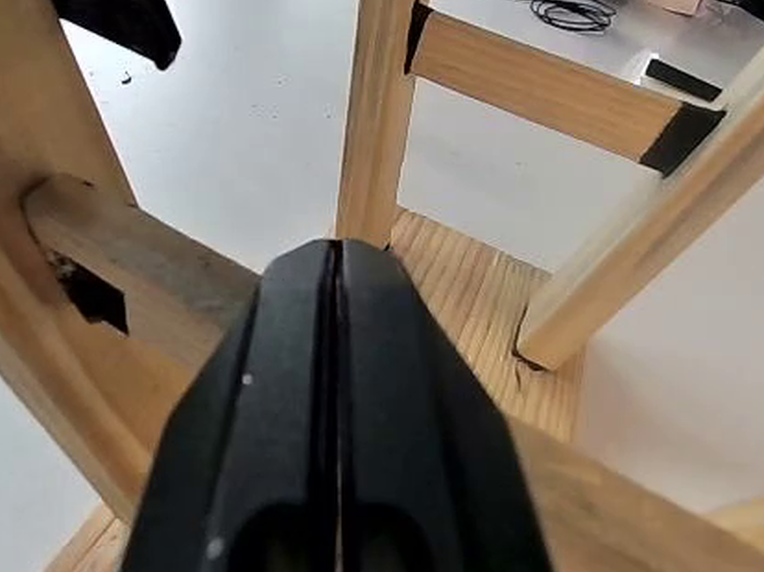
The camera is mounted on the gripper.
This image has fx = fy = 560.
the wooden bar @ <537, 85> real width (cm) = 2.4
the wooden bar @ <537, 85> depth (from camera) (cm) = 21.0
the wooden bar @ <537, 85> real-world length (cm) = 9.5
